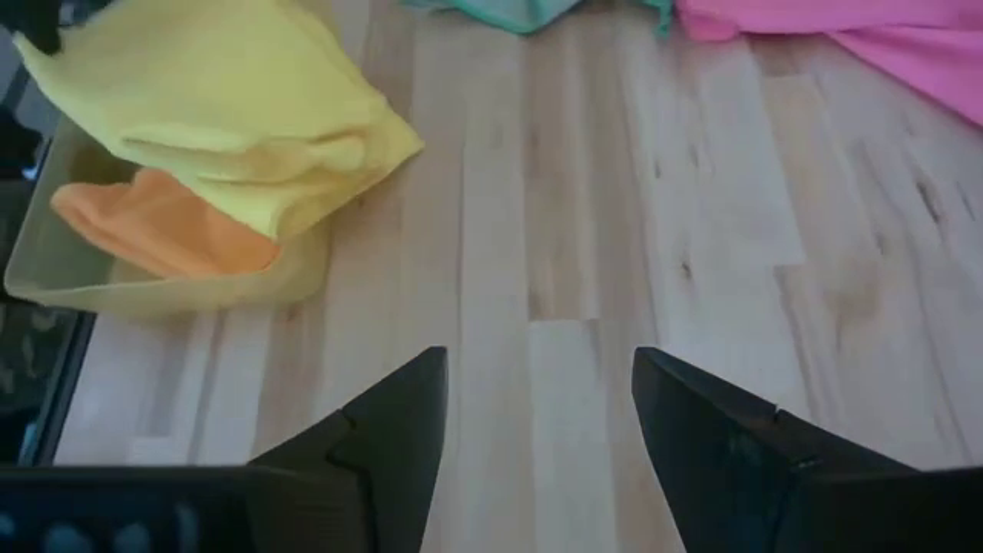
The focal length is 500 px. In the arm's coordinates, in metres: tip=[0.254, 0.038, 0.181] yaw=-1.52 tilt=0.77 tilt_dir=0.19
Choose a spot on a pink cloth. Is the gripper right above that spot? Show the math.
Pink cloth: pixel (916, 37)
Going straight down, the gripper lands at: (558, 442)
Gap right in the picture ~ 0.255 m
Gap up in the picture ~ 0.260 m
Picture right, in the arm's axes = (cos(yaw), sin(yaw)) = (cos(-1.52), sin(-1.52)) = (0.051, -0.999)
Picture up, in the arm's axes = (-sin(yaw), cos(yaw)) = (0.999, 0.051)
Move = gap right * picture right + gap up * picture up = 0.255 * (0.051, -0.999) + 0.260 * (0.999, 0.051) = (0.273, -0.241) m
Goal = tip + move = (0.254, 0.038) + (0.273, -0.241) = (0.527, -0.203) m
Distance to move = sqrt(0.273**2 + (-0.241)**2) = 0.364 m
Lined up (within 0.02 m)? 0.364 >= 0.02, so no
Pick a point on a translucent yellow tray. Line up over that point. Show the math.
Translucent yellow tray: pixel (63, 275)
Going straight down, the gripper lands at: (558, 442)
Gap right in the picture ~ -0.326 m
Gap up in the picture ~ 0.105 m
Picture right, in the arm's axes = (cos(yaw), sin(yaw)) = (cos(-1.52), sin(-1.52)) = (0.051, -0.999)
Picture up, in the arm's axes = (-sin(yaw), cos(yaw)) = (0.999, 0.051)
Move = gap right * picture right + gap up * picture up = -0.326 * (0.051, -0.999) + 0.105 * (0.999, 0.051) = (0.088, 0.331) m
Goal = tip + move = (0.254, 0.038) + (0.088, 0.331) = (0.342, 0.369) m
Distance to move = sqrt(0.088**2 + 0.331**2) = 0.342 m
Lined up to begin with (within 0.02 m)? 0.342 >= 0.02, so no
